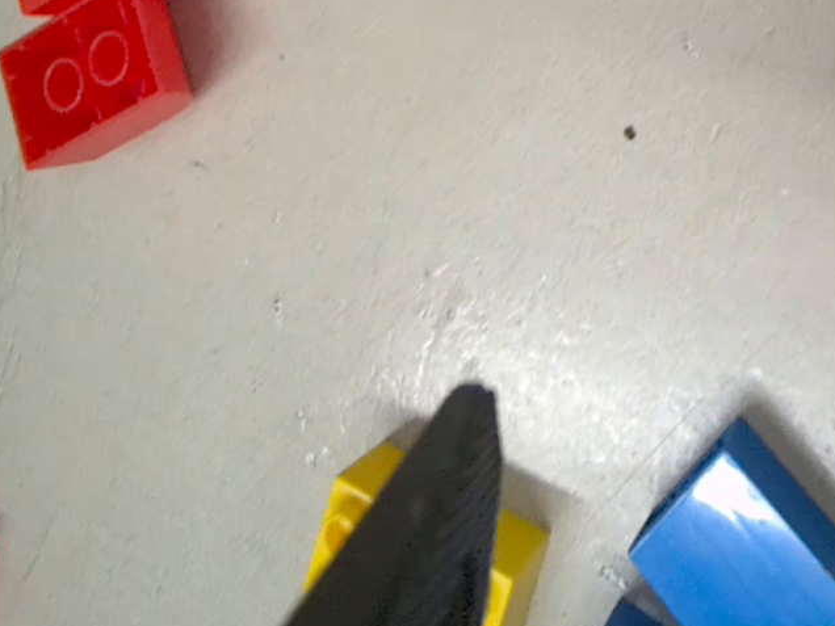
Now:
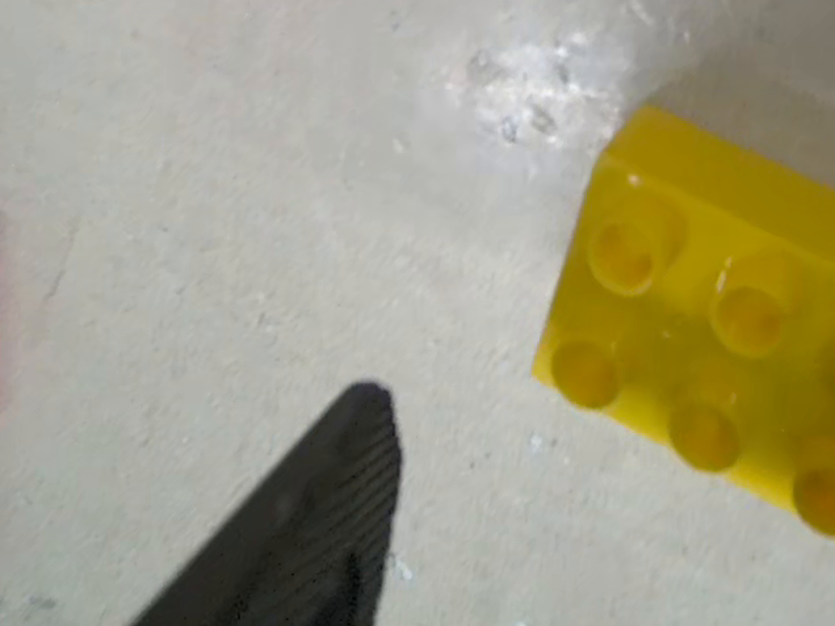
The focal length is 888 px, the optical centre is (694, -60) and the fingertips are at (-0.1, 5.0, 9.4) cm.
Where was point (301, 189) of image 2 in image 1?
[191, 497]
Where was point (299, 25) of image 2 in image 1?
[201, 389]
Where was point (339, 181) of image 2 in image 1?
[214, 491]
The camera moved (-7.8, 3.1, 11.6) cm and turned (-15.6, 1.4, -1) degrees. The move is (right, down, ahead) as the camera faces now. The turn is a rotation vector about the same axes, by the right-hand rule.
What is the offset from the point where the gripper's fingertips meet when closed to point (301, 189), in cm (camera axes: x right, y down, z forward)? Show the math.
Same point in image 1: (191, 497)
Lens distortion: small, but non-square pixels can throw off triangulation
Depth by eye ≈ 14.6 cm
Right of the camera ≈ -6.5 cm
Down from the camera ≈ 3.8 cm
Offset = (right, down, depth) − fingertips = (-6.5, 3.8, 14.6) − (-0.1, 5.0, 9.4) = (-6.4, -1.2, 5.2) cm
Between the fingers? no
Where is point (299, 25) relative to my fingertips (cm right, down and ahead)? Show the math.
Same point in image 1: (201, 389)
Lens distortion: small, but non-square pixels can throw off triangulation
Depth by eye ≈ 14.1 cm
Right of the camera = (x − centre x) × depth / focal length = (299 − 694) × 14.1 / 888 = -6.3 cm
Down from the camera = (y − centre y) × depth / focal length = (25 − (-60)) × 14.1 / 888 = 1.3 cm
Offset = (right, down, depth) − fingertips = (-6.3, 1.3, 14.1) − (-0.1, 5.0, 9.4) = (-6.2, -3.7, 4.7) cm
Between the fingers? no
